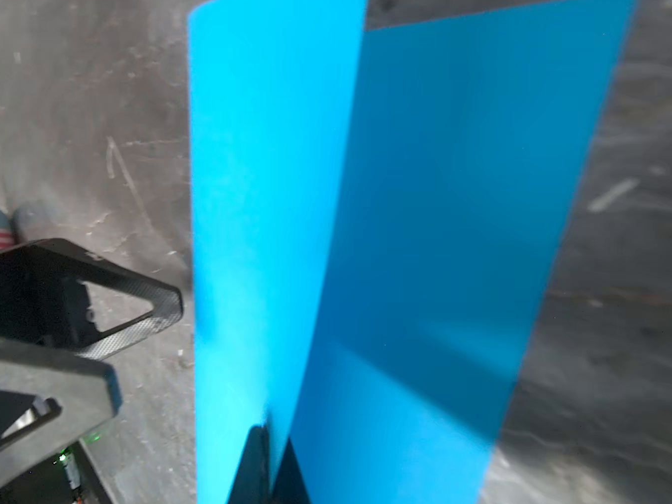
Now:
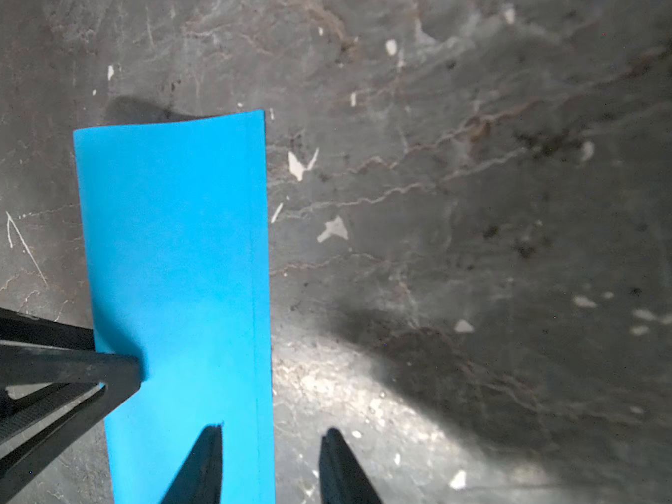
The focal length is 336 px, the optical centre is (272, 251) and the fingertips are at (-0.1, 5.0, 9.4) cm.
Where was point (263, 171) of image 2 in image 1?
[598, 111]
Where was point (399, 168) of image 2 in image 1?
out of view
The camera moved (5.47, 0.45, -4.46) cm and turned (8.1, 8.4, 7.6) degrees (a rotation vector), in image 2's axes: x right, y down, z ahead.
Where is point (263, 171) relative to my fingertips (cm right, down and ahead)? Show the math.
Same point in image 1: (598, 111)
Lens distortion: small
With the camera's turn undone = (598, 111) rotated by (-8.1, -8.4, -7.6) degrees = (487, 144)
Shift in x = 487 - 263 = 224 px
Pixels from centre = 487 - 272 = 215 px
Depth = (focal length * move right - pixels from centre * move ahead) / shift = (336 * 5.47 - 215 * (-4.46)) / 224 = (1837.92 - (-958.9)) / 224 = 2796.82 / 224 = 12.5 cm
Right of the camera: about -0.3 cm
Down from the camera: about -2.8 cm
From the fingertips = (right, down, depth) - fingertips = (-0.3, -2.8, 12.5) - (-0.1, 5.0, 9.4) = (-0.2, -7.8, 3.1) cm
Between the fingers? no
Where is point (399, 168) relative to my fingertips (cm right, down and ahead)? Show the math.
Same point in image 1: out of view, so can't triangulate
Estimated depth: about 9.8 cm
Right of the camera = (x - centre x) * depth / focal length = (399 - 272) * 9.8 / 336 = 3.7 cm
Down from the camera = (y - centre y) * depth / focal length = (168 - 251) * 9.8 / 336 = -2.4 cm
From the fingertips = (right, down, depth) - fingertips = (3.7, -2.4, 9.8) - (-0.1, 5.0, 9.4) = (3.8, -7.4, 0.4) cm
Between the fingers? no
